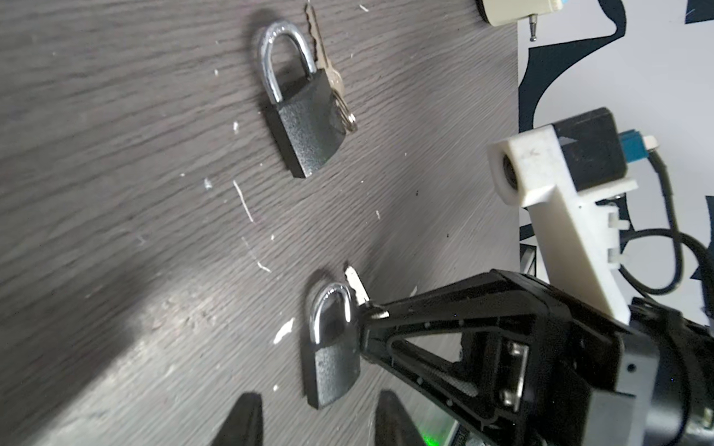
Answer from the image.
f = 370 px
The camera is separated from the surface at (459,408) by 18.2 centimeters.
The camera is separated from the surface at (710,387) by 17.9 centimeters.
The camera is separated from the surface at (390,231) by 22.1 centimeters.
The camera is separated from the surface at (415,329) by 18.4 centimeters.
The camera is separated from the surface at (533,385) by 16.8 centimeters.
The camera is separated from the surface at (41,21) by 7.5 centimeters.
